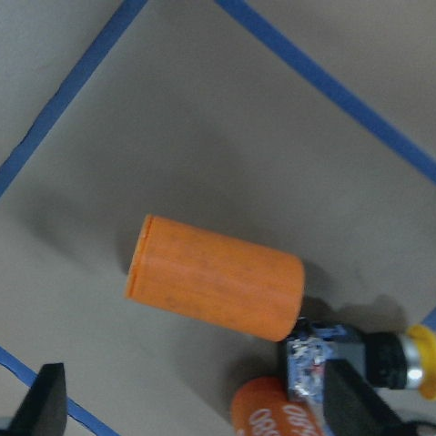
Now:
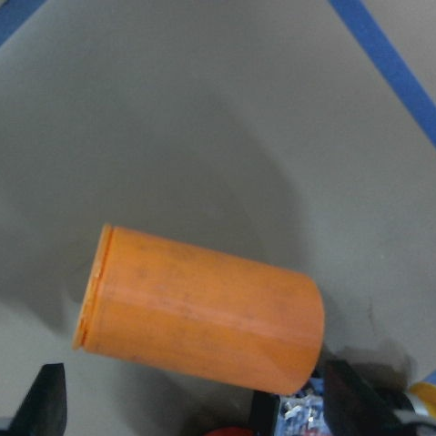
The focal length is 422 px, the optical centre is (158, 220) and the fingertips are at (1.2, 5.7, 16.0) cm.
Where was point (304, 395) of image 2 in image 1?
[307, 338]
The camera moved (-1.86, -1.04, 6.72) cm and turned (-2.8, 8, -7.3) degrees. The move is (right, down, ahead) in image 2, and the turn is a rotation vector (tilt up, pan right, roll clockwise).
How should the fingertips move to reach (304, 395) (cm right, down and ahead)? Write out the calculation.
Same point in image 1: (307, 338)
Lens distortion: small
With the camera's turn undone = (307, 338) rotated by (2.8, -8, 7.3) degrees = (228, 326)
Parallax in x = 228 − 304 = -76 px
Pixels from centre = 228 − 158 = 70 px
Depth = (focal length × move right − pixels from centre × move ahead) ÷ parallax = (422 × (-1.86) − 70 × 6.72) ÷ (-76) = (-784.92 − 470.4) ÷ (-76) = -1255.32 ÷ (-76) = 16.5 cm
Right of the camera = (x − centre x) × depth ÷ focal length = (304 − 158) × 16.5 ÷ 422 = 5.7 cm
Down from the camera = (y − centre y) × depth ÷ focal length = (395 − 220) × 16.5 ÷ 422 = 6.8 cm
Offset = (right, down, depth) − fingertips = (5.7, 6.8, 16.5) − (1.2, 5.7, 16.0) = (4.5, 1.1, 0.5) cm
If I closed now, would that point be between the fingertips? maybe
